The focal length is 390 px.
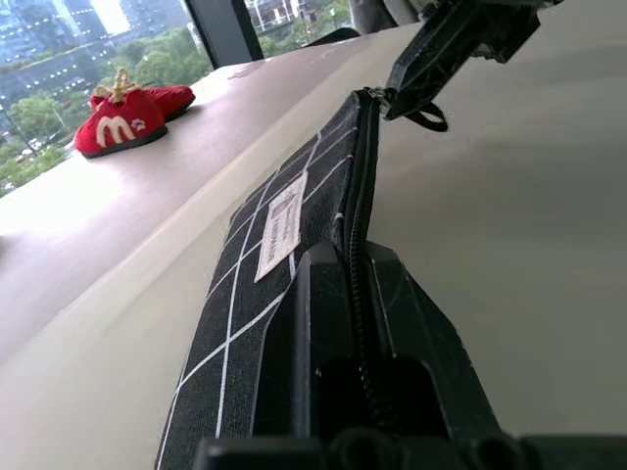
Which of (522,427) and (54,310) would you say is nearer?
(522,427)

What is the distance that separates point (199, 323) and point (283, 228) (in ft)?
0.183

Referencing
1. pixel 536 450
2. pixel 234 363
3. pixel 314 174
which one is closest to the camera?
pixel 536 450

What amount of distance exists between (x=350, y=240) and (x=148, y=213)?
0.287 meters

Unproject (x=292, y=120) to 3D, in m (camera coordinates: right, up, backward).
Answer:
(-0.018, 0.127, -0.418)

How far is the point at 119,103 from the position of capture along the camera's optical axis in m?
0.517

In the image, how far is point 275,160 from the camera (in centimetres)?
34.7

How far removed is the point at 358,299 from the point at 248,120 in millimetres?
430

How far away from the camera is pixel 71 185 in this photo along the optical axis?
18.76 inches

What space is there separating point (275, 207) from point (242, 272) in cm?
3.8

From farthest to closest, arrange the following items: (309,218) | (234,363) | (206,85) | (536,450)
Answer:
(206,85) → (309,218) → (234,363) → (536,450)

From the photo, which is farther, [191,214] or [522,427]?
[191,214]

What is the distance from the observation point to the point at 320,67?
1.878 ft

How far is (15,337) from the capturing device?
24.8cm

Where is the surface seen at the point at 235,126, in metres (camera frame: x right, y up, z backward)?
(-0.087, 0.134, -0.464)

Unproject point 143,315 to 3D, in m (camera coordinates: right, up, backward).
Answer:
(-0.096, -0.045, -0.226)

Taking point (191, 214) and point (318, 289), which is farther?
point (191, 214)

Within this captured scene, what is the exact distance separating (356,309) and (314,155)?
12.0 cm

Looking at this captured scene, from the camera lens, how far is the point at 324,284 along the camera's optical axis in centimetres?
7.2

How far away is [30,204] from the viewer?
467 mm

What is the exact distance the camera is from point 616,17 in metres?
0.375

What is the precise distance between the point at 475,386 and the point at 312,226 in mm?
80

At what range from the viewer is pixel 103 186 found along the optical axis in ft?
1.430
